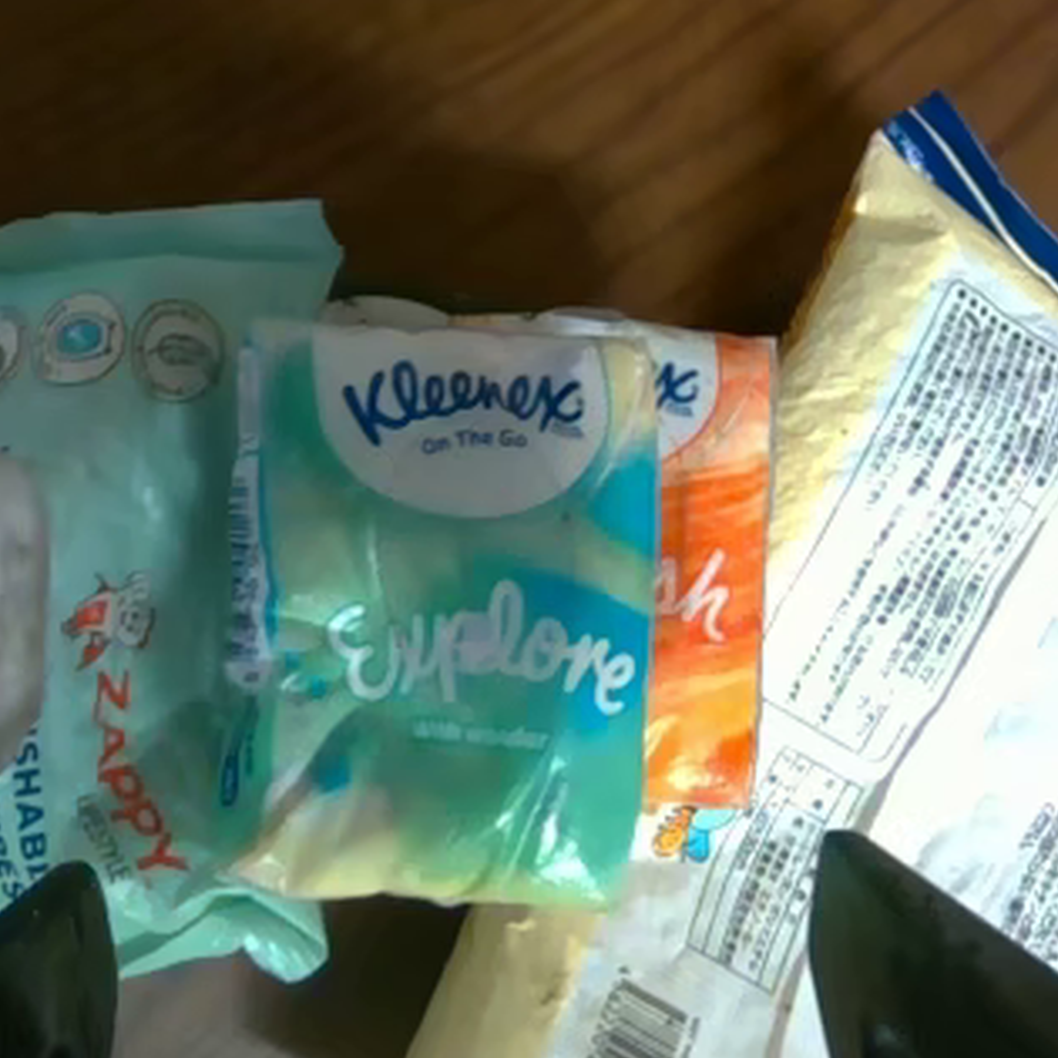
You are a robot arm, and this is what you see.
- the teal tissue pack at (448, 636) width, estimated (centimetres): 5
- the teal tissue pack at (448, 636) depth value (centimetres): 13
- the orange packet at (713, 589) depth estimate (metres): 0.16
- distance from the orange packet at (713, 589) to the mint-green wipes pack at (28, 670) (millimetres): 101
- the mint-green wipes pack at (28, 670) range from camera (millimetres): 155
